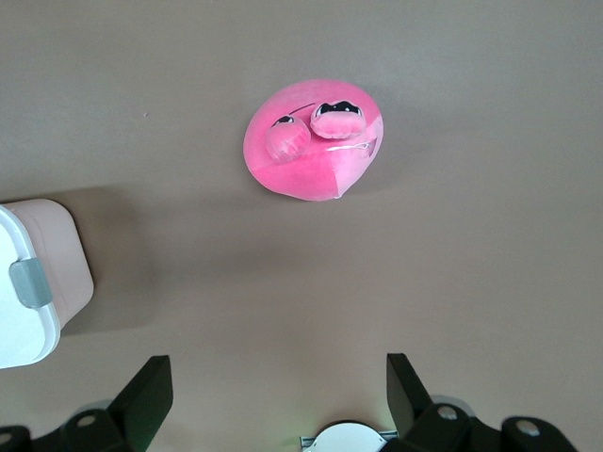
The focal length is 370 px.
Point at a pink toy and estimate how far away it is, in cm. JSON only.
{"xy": [315, 136], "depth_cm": 39.4}
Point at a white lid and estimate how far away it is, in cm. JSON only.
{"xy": [30, 330], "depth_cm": 48.1}
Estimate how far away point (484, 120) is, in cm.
53.2
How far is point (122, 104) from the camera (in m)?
0.548
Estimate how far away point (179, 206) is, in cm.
58.7
